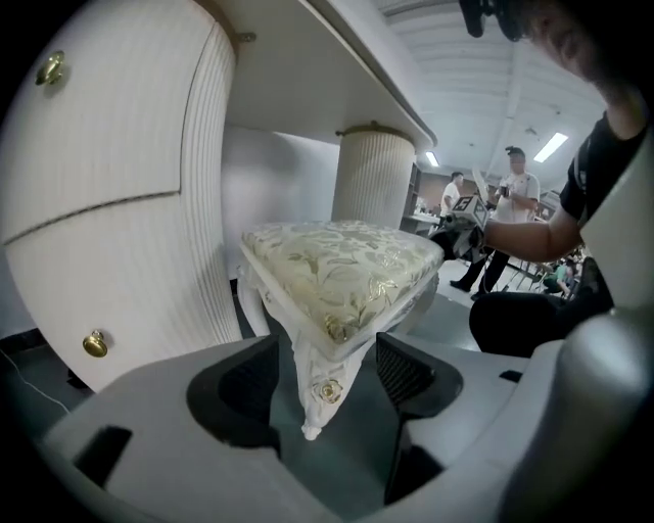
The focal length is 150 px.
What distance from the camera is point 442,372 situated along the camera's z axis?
1.67 inches

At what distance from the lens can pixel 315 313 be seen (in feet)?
0.357

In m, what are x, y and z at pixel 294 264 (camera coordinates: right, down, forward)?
(-0.031, 0.004, 0.144)

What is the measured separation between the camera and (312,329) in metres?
0.109

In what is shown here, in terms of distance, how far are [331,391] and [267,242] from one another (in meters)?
0.175

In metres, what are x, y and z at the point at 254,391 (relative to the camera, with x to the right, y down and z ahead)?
(-0.038, 0.069, 0.061)

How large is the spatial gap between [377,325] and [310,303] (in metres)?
0.060

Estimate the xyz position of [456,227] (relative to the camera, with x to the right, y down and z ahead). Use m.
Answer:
(0.324, -0.082, 0.317)

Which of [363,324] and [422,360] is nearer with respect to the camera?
[422,360]

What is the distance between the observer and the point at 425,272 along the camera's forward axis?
0.633 ft

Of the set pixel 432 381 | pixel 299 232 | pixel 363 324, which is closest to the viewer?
pixel 432 381

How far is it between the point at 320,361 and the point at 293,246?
0.382 ft

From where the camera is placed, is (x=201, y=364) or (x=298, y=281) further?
(x=298, y=281)

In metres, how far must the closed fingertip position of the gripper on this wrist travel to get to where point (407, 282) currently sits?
0.088

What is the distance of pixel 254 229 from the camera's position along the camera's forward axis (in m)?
0.230

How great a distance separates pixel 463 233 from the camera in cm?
28.6

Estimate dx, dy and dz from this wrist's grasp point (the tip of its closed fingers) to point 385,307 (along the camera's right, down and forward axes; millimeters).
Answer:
(42, -12, 13)

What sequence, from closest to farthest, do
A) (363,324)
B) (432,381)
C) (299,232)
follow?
(432,381) < (363,324) < (299,232)

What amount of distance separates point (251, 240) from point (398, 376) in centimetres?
22.1

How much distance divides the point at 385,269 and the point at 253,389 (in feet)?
0.460

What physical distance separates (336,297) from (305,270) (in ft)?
0.137

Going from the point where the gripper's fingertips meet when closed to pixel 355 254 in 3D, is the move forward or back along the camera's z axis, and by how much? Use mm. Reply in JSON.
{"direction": "forward", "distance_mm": 51}

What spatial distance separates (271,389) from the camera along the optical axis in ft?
0.243

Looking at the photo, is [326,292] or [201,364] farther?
[326,292]

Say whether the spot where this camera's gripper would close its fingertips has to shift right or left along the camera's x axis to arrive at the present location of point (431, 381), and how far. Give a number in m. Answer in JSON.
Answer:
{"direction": "right", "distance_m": 0.032}

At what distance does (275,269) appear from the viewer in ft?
0.497

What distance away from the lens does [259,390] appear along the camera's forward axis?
64mm
